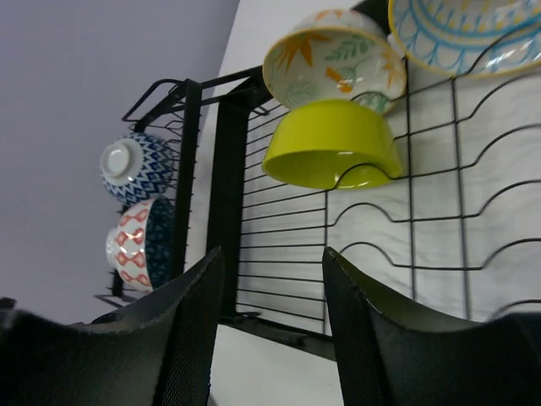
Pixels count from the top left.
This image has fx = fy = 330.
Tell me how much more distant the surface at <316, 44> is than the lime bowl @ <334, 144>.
78 mm behind.
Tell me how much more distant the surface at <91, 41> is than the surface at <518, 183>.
309 mm behind.
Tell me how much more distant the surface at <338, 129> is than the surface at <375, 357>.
152 mm behind.
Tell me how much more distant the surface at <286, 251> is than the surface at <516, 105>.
154 mm behind.
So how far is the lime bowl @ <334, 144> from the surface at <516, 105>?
Best guess: 125 mm.
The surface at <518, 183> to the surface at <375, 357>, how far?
~199 mm
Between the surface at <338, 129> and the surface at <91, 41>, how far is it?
About 495 mm.
